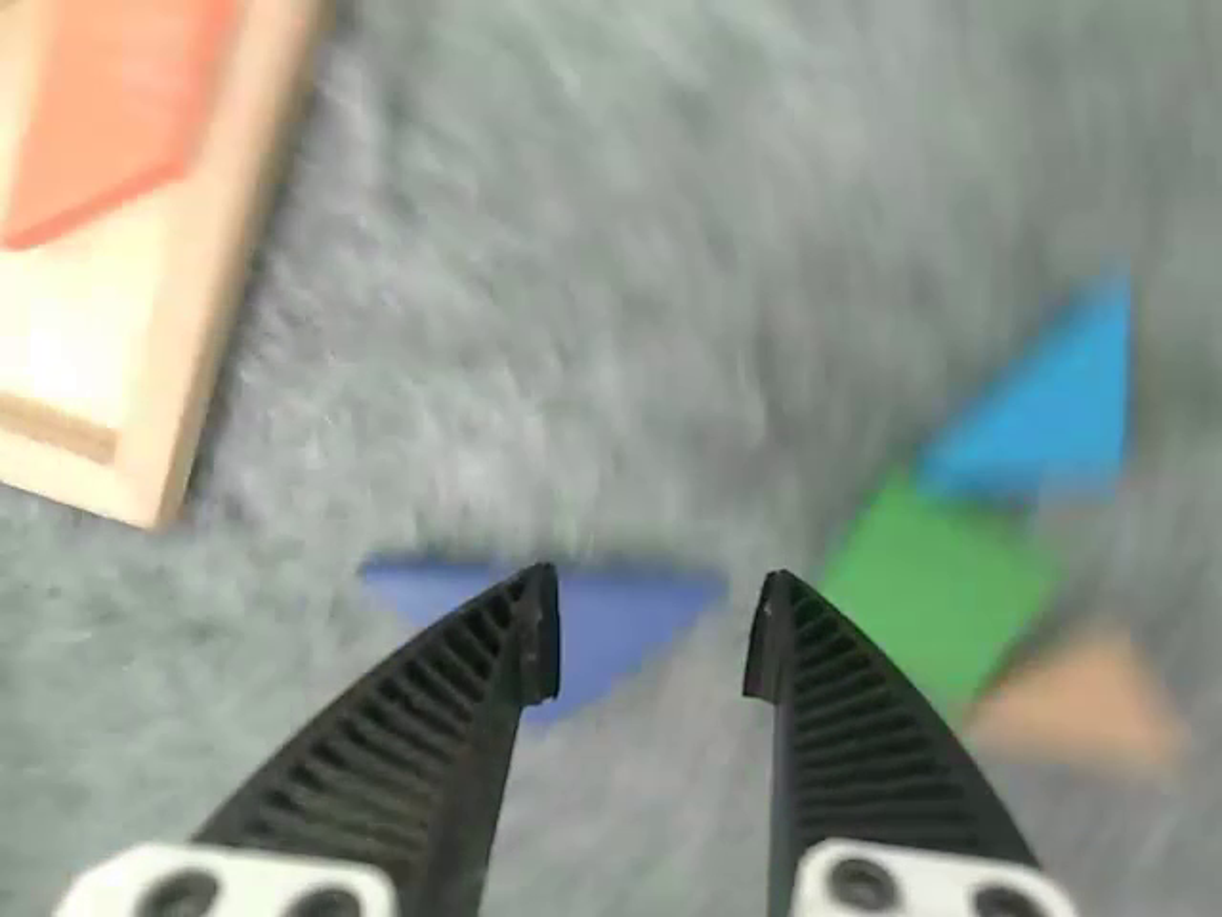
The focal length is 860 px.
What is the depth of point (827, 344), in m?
0.153
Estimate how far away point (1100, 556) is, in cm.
16.3
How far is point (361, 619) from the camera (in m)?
0.168
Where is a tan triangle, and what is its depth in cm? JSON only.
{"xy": [1079, 698], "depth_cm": 16.4}
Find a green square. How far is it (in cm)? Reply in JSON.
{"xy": [936, 583], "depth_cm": 15.7}
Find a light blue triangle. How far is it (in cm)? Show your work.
Position in the image: (1041, 409)
Opposite edges: (1006, 367), (1112, 475)
Apparent size = sqrt((1112 - 1006)^2 + (475 - 367)^2) = 151 px
Actual size ≈ 2.6 cm
Distance = focal length * actual size / apparent size = 860 * 2.6 / 151 = 14.8 cm
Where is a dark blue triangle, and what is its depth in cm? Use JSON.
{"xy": [615, 619], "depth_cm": 16.7}
